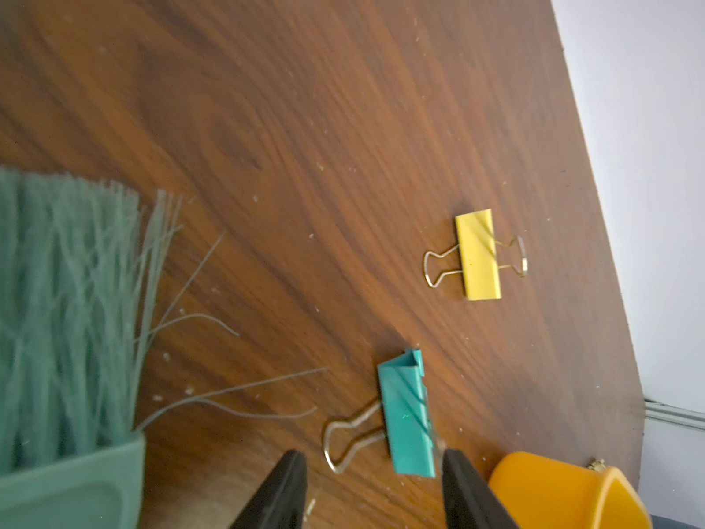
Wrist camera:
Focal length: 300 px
<question>If fog creeps into the image from the top edge, which of the yellow clip located at (479, 254) or the teal clip located at (405, 412) is swallowed first?</question>
<answer>the yellow clip</answer>
<question>Should a hand pushing the brush located at (38, 298) toward the gripper rest on its right side, camera's view?</question>
<answer>no</answer>
<question>To line the yellow clip located at (479, 254) up horizontally with the brush located at (38, 298) in the image, which way should it not slide, right or left?</question>
<answer>right</answer>
<question>Suppose a laser rangefinder on the camera measures both. Which reflection returns later, the yellow clip located at (479, 254) or the brush located at (38, 298)?</question>
<answer>the yellow clip</answer>
<question>Were both items moved onto the same ray from the camera without changing their distances, which would be the occluder, the teal clip located at (405, 412) or the brush located at (38, 298)?</question>
<answer>the brush</answer>
